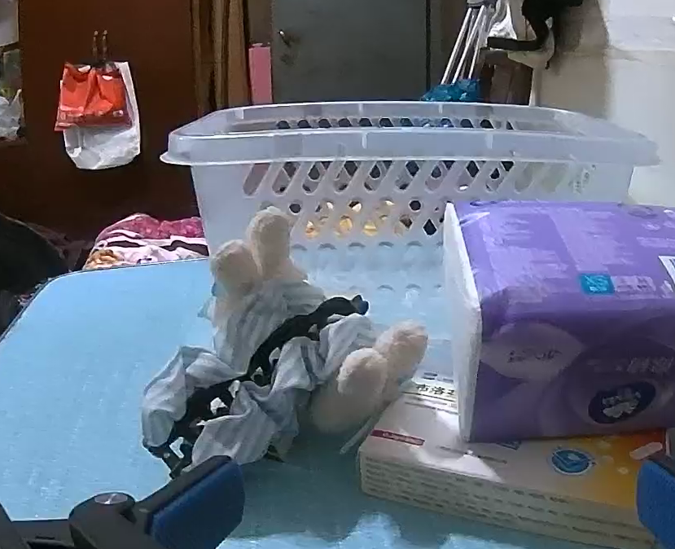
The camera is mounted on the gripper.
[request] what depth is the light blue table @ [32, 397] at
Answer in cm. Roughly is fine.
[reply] The camera is 32 centimeters from the light blue table @ [32, 397].
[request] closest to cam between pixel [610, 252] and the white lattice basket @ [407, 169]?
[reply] It's pixel [610, 252].
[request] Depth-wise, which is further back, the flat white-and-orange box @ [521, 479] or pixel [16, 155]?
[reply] Pixel [16, 155] is the more distant one.
